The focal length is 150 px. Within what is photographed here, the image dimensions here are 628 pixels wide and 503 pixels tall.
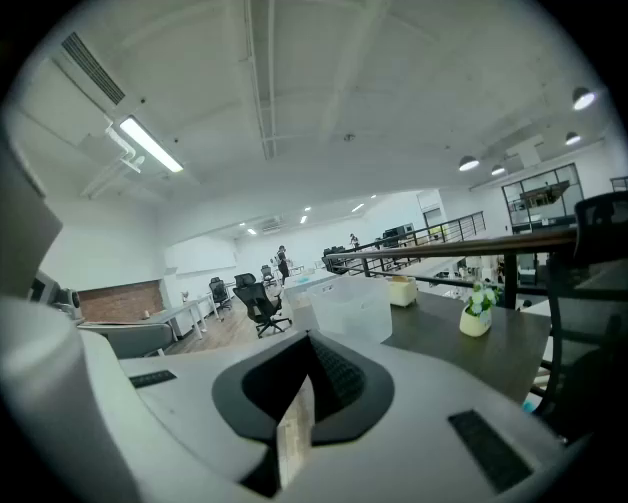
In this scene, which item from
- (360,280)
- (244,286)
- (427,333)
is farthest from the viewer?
(244,286)

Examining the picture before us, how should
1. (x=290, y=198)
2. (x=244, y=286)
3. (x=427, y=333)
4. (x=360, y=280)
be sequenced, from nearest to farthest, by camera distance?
(x=427, y=333)
(x=360, y=280)
(x=244, y=286)
(x=290, y=198)

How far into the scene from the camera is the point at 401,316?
23.87 inches

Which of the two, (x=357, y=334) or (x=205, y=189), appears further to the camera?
(x=205, y=189)

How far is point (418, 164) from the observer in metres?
3.16

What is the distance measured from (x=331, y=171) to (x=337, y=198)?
0.59 meters

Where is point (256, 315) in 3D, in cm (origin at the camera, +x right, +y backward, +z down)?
(-87.8, -211.0, 98.0)

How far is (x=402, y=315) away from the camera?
0.61 metres

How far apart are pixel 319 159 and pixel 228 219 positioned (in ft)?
7.23

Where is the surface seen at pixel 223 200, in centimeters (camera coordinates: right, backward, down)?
(-178.2, -261.8, -101.1)

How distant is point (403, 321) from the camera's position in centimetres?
56.3

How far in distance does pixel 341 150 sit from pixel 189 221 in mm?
3506

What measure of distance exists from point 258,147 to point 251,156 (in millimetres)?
254

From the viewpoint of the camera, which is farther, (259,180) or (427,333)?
(259,180)

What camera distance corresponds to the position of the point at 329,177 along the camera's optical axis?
2.93 m

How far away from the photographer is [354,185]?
9.943 ft

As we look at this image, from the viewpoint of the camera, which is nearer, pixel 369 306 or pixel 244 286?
pixel 369 306

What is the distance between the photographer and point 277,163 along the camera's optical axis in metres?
2.73

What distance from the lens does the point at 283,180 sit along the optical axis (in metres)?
2.79

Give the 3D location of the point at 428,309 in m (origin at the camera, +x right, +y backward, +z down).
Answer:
(0.540, -0.583, 0.272)

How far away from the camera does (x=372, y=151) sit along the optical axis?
2.95 m

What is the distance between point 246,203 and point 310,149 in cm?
173.1

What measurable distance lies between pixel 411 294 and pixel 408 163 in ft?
12.95
